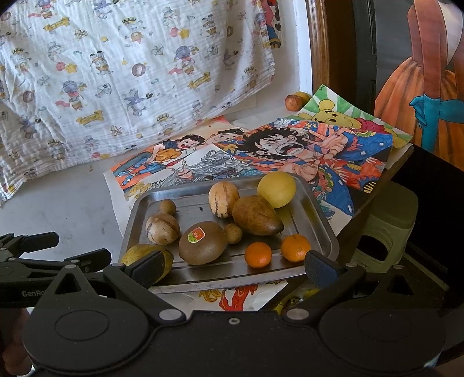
(1) Suppose a camera move to centre the steel tray @ column 319, row 215 is too small. Which side of centre will the steel tray @ column 319, row 215 still be on, right or left?
Solution: right
(2) With the photo rotated by two full turns, is the yellow round fruit @ column 276, row 189 to the right or left of the brown kiwi?
Solution: right
(3) Suppose the picture is shown in a mirror. Does the steel tray @ column 319, row 215 then appear on the left?
Solution: yes
(4) For someone facing the camera, would it be right to tell them the yellow round fruit @ column 276, row 189 is on their left compared to the brown kiwi?
Solution: yes
